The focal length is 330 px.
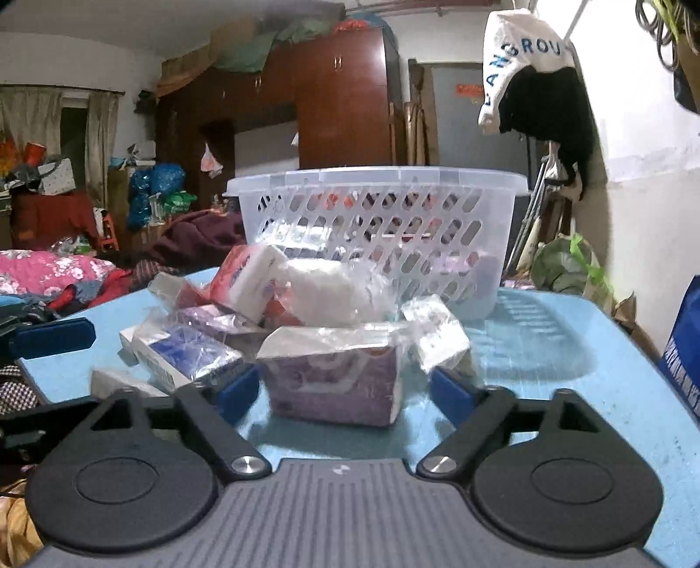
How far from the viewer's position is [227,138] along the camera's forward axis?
3.176 m

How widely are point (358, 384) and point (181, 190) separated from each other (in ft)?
11.447

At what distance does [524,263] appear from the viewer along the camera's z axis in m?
1.609

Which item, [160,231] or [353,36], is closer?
[353,36]

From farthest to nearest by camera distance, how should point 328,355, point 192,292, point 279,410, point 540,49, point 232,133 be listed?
point 232,133
point 540,49
point 192,292
point 279,410
point 328,355

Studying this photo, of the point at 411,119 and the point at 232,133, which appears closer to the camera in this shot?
the point at 411,119

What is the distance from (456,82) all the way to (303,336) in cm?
289.2

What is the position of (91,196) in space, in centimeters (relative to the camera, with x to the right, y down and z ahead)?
(-289.4, -109.2, 274.4)

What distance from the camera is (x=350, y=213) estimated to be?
0.271 metres

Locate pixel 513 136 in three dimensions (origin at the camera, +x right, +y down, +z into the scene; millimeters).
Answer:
(1368, -1275, 2201)

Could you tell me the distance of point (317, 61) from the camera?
2237mm

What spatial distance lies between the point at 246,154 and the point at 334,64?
1.486 metres

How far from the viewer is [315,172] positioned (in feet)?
0.839

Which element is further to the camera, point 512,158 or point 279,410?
point 512,158

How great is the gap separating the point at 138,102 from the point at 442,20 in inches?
143.69

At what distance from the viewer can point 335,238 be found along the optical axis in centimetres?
28.3

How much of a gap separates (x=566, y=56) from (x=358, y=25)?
188.9 centimetres

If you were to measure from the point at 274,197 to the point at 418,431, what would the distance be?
0.228 meters

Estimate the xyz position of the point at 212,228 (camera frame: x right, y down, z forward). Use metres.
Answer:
(-0.471, -0.226, 1.068)

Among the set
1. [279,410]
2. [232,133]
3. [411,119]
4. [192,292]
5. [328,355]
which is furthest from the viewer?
[232,133]

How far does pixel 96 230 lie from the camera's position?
258.7 centimetres

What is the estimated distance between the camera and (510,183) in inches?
8.88

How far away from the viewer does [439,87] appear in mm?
2285
